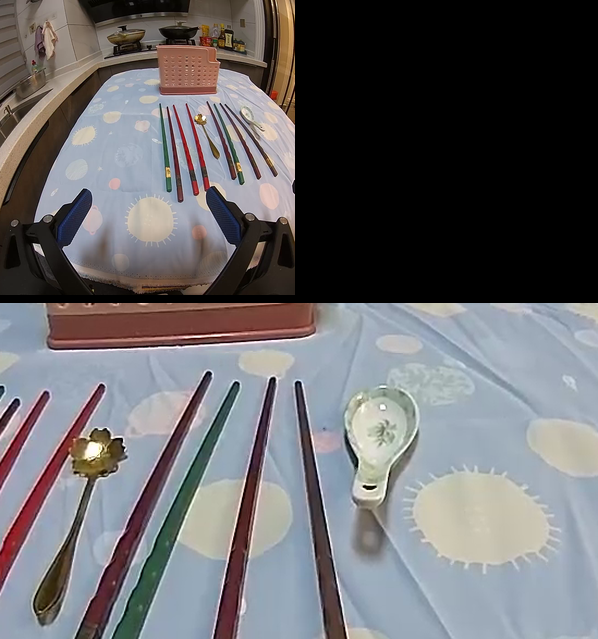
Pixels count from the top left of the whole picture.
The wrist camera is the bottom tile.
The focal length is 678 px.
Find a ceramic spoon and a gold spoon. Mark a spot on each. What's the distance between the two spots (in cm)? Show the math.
Ceramic spoon: pixel (379, 435), depth ≈ 33.5 cm
Gold spoon: pixel (74, 528), depth ≈ 27.9 cm
Gap across the image ≈ 14.4 cm
Depth gap = 33.5 − 27.9 = 5.6 cm
Distance = √(gap across the image² + depth gap²) = √(14.4² + 5.6²) = 15.5 cm
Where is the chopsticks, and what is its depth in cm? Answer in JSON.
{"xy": [122, 565], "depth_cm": 25.9}
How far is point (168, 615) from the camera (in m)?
0.245
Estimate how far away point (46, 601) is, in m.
0.241
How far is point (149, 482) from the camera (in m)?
0.300
